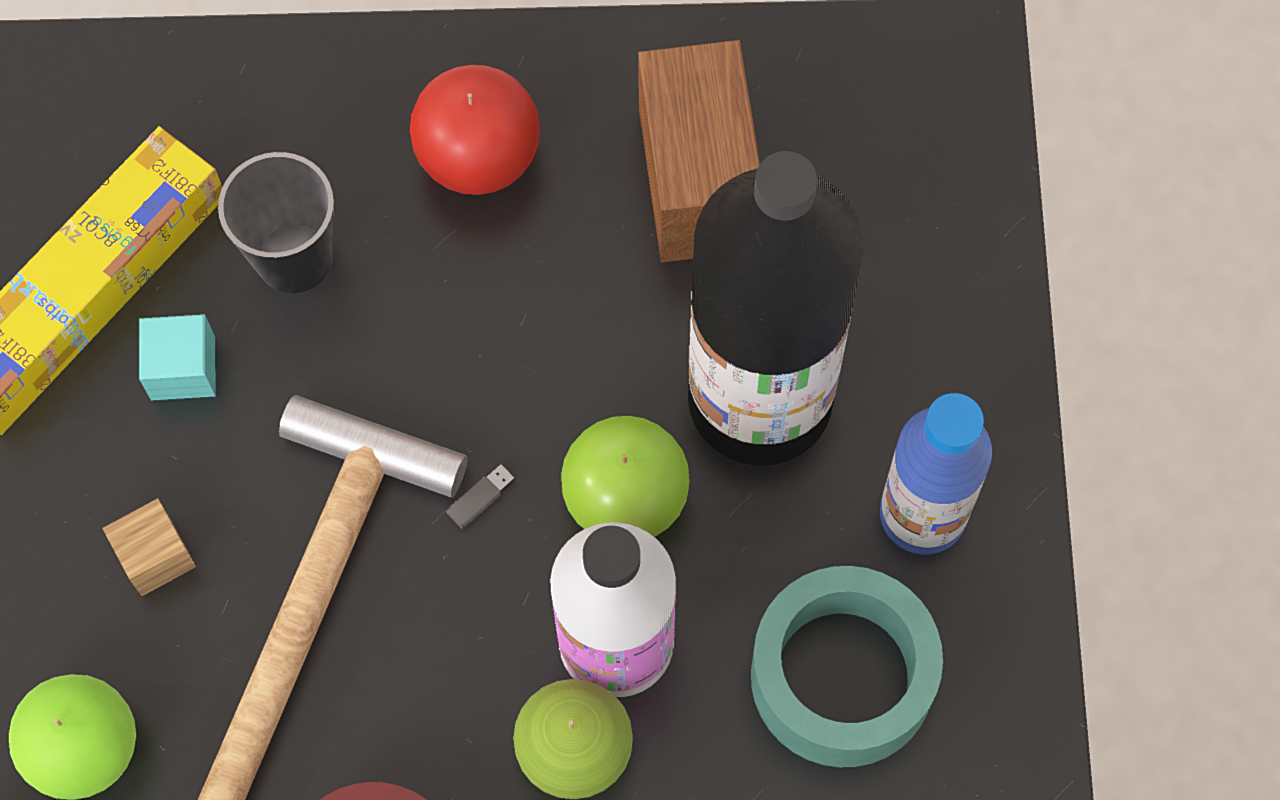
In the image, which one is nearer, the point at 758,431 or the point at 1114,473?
the point at 758,431

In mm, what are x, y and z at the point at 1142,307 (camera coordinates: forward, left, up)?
(2445, -494, 91)

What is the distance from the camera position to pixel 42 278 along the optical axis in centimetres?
148.7

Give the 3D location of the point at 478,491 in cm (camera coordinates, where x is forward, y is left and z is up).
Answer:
(147.6, 9.6, -5.4)

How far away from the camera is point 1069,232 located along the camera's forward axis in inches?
97.36

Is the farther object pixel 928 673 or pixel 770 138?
pixel 770 138

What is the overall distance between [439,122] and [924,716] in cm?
45.4

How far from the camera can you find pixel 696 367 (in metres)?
1.407

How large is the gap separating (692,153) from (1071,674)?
0.377 m

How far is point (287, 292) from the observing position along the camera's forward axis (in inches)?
60.12

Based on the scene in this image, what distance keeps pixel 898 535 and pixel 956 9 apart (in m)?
0.361

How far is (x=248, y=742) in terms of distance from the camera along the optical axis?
1408mm

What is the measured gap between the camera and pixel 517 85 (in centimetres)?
151.1

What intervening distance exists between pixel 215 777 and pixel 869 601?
0.384 meters

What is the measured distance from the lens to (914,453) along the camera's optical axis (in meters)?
1.353

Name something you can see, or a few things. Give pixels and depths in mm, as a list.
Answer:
- hammer (320, 567): 1442 mm

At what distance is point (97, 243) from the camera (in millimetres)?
1495

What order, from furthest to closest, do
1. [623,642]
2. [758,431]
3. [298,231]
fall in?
[298,231] → [758,431] → [623,642]
